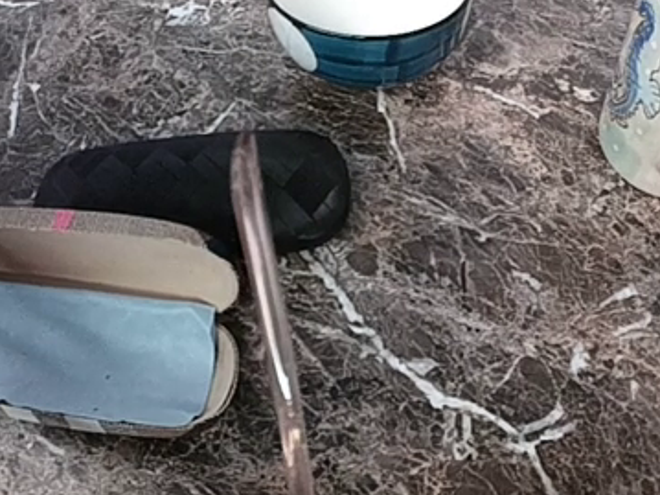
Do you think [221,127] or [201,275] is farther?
[221,127]

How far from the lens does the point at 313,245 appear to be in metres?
0.295

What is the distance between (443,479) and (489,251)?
0.372 ft

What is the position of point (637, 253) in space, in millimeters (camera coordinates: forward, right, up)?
(301, 159, -4)

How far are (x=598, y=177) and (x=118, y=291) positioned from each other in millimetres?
255

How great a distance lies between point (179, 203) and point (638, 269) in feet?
0.755

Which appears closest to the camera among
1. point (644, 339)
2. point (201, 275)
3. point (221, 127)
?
point (201, 275)

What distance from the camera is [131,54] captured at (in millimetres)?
381

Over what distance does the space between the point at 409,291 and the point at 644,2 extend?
0.572 ft

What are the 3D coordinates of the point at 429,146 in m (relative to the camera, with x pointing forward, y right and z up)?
(0.336, 0.054, 0.055)

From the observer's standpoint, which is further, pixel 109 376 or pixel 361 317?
pixel 361 317

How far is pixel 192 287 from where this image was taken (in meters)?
0.269

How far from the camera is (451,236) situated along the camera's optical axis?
31.1cm

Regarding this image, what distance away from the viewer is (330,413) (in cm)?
27.3

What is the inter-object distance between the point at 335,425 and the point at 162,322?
8.9cm

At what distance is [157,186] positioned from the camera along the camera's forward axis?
286mm

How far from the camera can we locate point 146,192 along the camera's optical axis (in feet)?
0.938

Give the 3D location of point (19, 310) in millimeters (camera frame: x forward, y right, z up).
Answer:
(274, -147, -31)

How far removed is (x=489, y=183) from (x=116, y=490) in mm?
239

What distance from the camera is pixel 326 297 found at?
29.9 centimetres

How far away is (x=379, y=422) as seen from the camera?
0.885ft

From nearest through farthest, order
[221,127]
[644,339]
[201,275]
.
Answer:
[201,275] < [644,339] < [221,127]

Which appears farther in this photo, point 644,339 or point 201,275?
point 644,339
